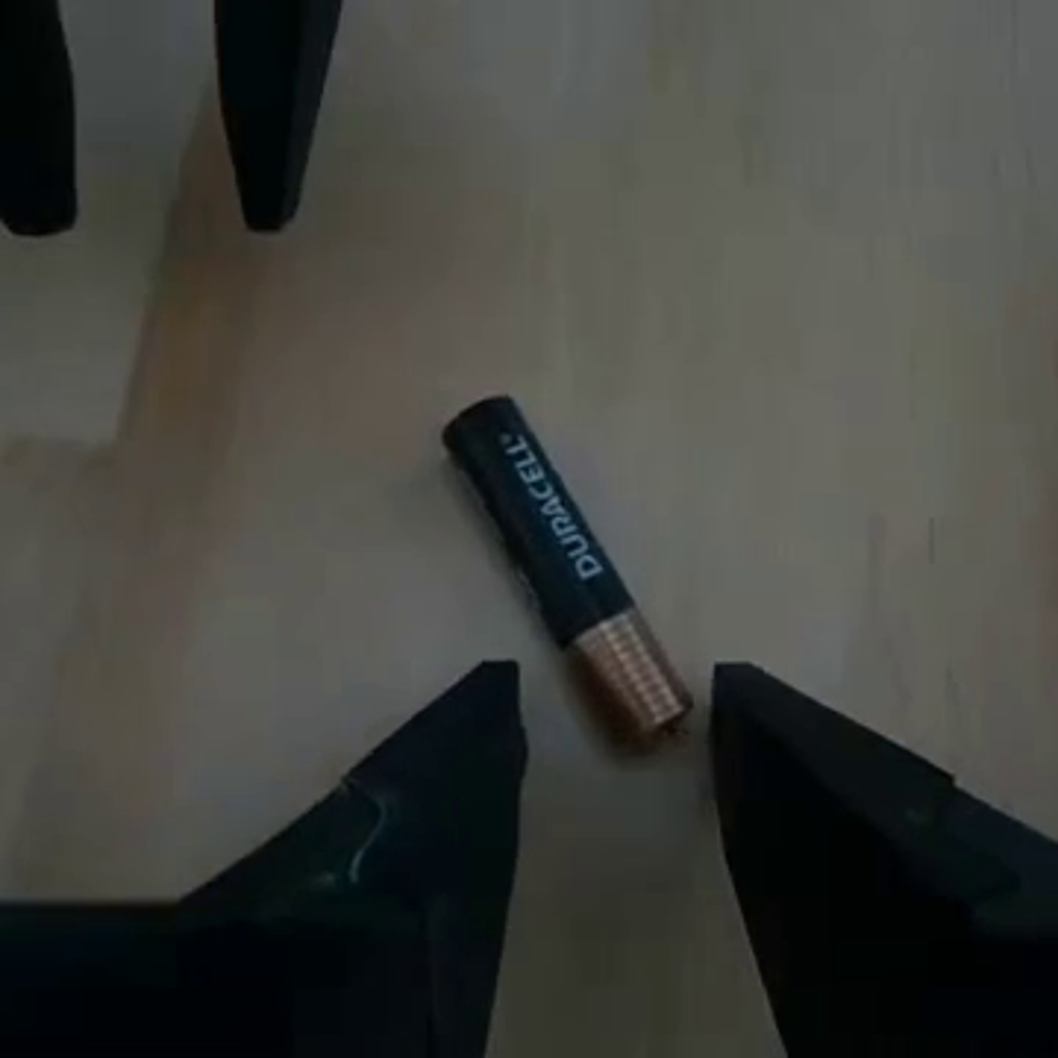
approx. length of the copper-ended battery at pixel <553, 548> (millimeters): 43
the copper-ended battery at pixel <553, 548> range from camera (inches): 4.3
